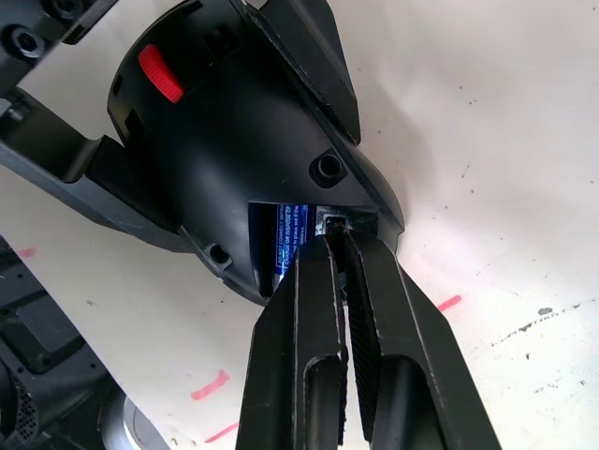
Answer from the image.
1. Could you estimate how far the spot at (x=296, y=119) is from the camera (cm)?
Approximately 9.6 centimeters.
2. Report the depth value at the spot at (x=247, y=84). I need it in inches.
Approximately 3.8 inches.
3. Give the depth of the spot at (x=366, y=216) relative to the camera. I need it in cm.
Approximately 10.3 centimeters.
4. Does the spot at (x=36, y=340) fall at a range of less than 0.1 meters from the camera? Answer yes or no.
No.
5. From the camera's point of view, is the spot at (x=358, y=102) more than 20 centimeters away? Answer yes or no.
No.
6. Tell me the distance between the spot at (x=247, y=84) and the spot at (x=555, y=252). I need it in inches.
Approximately 4.3 inches.
